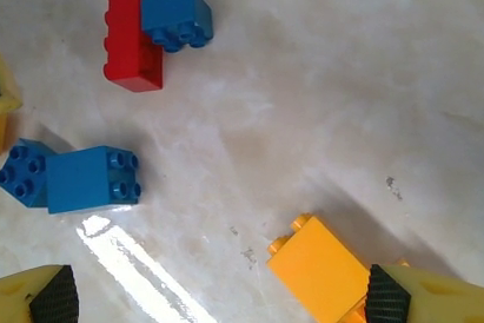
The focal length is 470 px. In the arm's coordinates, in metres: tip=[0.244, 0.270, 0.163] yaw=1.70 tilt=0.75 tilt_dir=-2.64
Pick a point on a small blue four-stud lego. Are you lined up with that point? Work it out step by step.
Small blue four-stud lego: at (22, 176)
Going straight down, the gripper lands at: (309, 252)
Error right in the picture ≈ -0.168 m
Error up in the picture ≈ 0.041 m
Picture right, in the arm's axes = (cos(yaw), sin(yaw)) = (cos(1.70), sin(1.70)) = (-0.129, 0.992)
Picture up, in the arm's axes = (-sin(yaw), cos(yaw)) = (-0.992, -0.129)
Move = error right * picture right + error up * picture up = -0.168 * (-0.129, 0.992) + 0.041 * (-0.992, -0.129) = (-0.019, -0.172) m
Goal = tip + move = (0.244, 0.270) + (-0.019, -0.172) = (0.225, 0.098) m
Distance to move = sqrt((-0.019)^2 + (-0.172)^2) = 0.173 m
Lined up (within 0.02 m)? 0.173 >= 0.02, so no
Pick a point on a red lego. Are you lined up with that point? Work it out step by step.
Red lego: at (132, 67)
Going straight down, the gripper lands at: (309, 252)
Error right in the picture ≈ -0.089 m
Error up in the picture ≈ 0.095 m
Picture right, in the arm's axes = (cos(yaw), sin(yaw)) = (cos(1.70), sin(1.70)) = (-0.129, 0.992)
Picture up, in the arm's axes = (-sin(yaw), cos(yaw)) = (-0.992, -0.129)
Move = error right * picture right + error up * picture up = -0.089 * (-0.129, 0.992) + 0.095 * (-0.992, -0.129) = (-0.083, -0.101) m
Goal = tip + move = (0.244, 0.270) + (-0.083, -0.101) = (0.161, 0.169) m
Distance to move = sqrt((-0.083)^2 + (-0.101)^2) = 0.131 m
Lined up (within 0.02 m)? 0.131 >= 0.02, so no
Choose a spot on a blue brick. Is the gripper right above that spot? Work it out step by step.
Blue brick: at (177, 19)
Going straight down, the gripper lands at: (309, 252)
Error right in the picture ≈ -0.063 m
Error up in the picture ≈ 0.119 m
Picture right, in the arm's axes = (cos(yaw), sin(yaw)) = (cos(1.70), sin(1.70)) = (-0.129, 0.992)
Picture up, in the arm's axes = (-sin(yaw), cos(yaw)) = (-0.992, -0.129)
Move = error right * picture right + error up * picture up = -0.063 * (-0.129, 0.992) + 0.119 * (-0.992, -0.129) = (-0.110, -0.078) m
Goal = tip + move = (0.244, 0.270) + (-0.110, -0.078) = (0.134, 0.192) m
Distance to move = sqrt((-0.110)^2 + (-0.078)^2) = 0.135 m
Lined up (within 0.02 m)? 0.135 >= 0.02, so no
